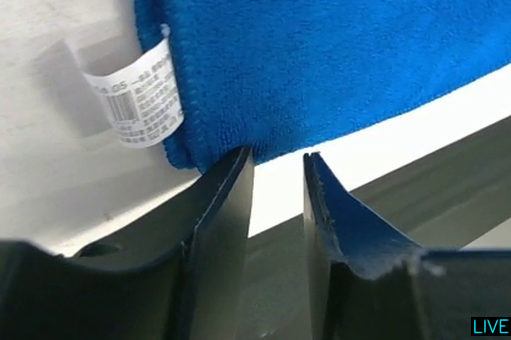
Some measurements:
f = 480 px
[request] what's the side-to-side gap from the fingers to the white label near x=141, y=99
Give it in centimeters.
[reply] Around 3.0 cm to the left.
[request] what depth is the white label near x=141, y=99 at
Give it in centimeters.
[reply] Close to 11.2 cm.
